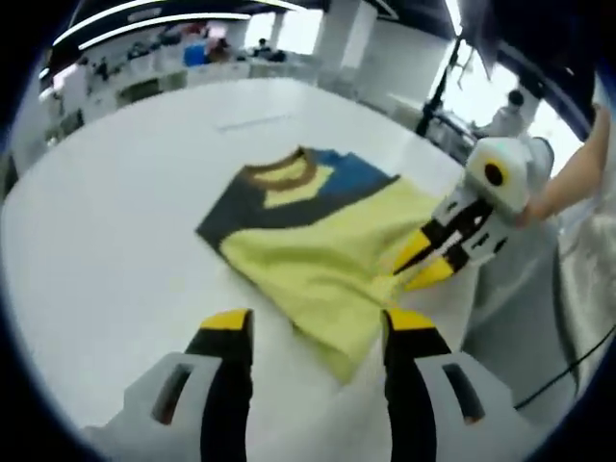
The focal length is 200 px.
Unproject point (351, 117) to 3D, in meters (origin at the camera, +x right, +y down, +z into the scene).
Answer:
(0.125, -0.375, 0.637)

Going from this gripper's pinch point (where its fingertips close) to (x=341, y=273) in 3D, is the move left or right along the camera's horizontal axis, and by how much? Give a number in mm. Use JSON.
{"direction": "right", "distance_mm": 27}

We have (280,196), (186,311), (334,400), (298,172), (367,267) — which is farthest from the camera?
(298,172)

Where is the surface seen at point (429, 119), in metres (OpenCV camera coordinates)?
(0.586, -0.544, 0.832)

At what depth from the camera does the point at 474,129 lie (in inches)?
26.80

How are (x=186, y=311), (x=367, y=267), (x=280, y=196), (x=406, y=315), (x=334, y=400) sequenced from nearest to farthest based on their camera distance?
(x=406, y=315) → (x=334, y=400) → (x=186, y=311) → (x=367, y=267) → (x=280, y=196)

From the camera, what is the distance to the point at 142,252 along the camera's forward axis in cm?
16.5

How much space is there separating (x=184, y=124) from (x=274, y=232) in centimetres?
41.2

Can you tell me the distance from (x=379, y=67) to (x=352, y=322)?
16.023 ft

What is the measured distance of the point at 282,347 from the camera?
151mm

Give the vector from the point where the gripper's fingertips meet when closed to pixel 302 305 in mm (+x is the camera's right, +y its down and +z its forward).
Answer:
(-8, 13, 30)

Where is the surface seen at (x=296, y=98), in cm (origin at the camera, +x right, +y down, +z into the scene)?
(-7.2, -48.3, 67.1)

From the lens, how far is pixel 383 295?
198 millimetres

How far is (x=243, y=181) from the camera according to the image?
26.2 cm

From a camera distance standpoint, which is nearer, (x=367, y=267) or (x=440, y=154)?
(x=367, y=267)

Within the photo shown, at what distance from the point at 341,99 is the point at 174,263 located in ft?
3.098

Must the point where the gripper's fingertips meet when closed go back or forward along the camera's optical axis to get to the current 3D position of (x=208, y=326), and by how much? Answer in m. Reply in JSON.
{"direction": "back", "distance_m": 0.053}

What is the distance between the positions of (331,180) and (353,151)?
0.526 ft

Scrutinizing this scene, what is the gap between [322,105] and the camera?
668mm

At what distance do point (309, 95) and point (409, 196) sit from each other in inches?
26.56

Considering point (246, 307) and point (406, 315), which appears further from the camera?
point (246, 307)

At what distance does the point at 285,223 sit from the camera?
23.9 cm

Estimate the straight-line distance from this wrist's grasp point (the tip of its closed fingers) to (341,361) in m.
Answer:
0.061

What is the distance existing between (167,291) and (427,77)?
4.744m

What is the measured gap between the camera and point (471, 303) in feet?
0.733

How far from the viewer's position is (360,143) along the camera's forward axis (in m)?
0.480

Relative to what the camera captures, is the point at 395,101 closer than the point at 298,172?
No
